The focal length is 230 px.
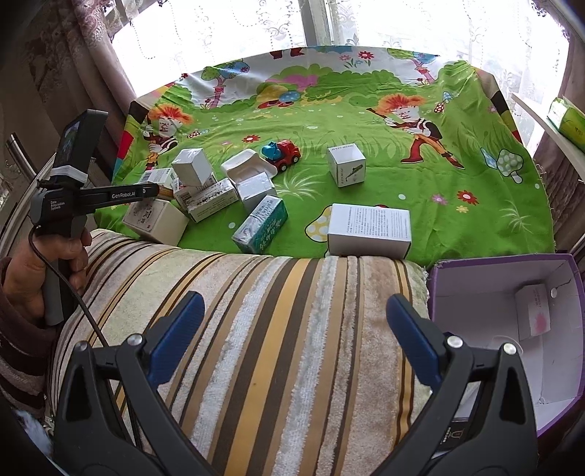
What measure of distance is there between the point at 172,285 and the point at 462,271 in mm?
292

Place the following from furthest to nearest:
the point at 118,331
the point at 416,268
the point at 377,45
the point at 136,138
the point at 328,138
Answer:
the point at 377,45, the point at 136,138, the point at 328,138, the point at 416,268, the point at 118,331

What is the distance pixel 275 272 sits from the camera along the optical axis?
0.171 meters

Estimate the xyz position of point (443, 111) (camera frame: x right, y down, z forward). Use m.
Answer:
(0.308, -0.243, 0.348)

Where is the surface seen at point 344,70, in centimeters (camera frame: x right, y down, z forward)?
(13.5, -43.1, 49.8)

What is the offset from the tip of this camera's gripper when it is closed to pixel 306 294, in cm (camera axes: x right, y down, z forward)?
(0.6, 0.8, 1.8)

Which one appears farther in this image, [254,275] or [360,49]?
[360,49]

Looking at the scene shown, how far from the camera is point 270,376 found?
0.100 m

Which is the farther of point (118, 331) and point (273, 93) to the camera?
point (273, 93)

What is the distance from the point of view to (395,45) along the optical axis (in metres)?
0.458

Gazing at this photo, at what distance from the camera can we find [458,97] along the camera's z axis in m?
0.319

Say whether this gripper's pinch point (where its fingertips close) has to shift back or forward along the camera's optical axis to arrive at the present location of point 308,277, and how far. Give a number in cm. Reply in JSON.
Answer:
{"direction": "forward", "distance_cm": 3.4}

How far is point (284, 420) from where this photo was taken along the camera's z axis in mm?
81

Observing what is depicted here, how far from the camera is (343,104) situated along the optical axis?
1.523 ft

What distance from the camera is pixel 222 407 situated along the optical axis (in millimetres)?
85

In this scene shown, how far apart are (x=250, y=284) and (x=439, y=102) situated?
51.4cm

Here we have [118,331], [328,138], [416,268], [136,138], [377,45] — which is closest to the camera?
[118,331]

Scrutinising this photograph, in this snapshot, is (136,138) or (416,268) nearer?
(416,268)

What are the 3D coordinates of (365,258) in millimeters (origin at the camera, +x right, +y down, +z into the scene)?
(61, 27, 192)

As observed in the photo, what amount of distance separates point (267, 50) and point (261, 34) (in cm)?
6.3

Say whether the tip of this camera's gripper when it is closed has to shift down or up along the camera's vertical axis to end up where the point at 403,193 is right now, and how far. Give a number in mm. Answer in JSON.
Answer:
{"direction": "up", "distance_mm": 82}

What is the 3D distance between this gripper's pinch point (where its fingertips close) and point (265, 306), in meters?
0.026

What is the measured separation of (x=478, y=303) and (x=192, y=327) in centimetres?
31.0

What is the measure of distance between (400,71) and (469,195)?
0.427 meters

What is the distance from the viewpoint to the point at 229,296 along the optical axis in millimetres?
147

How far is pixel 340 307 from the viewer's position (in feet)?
0.450

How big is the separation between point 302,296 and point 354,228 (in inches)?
3.81
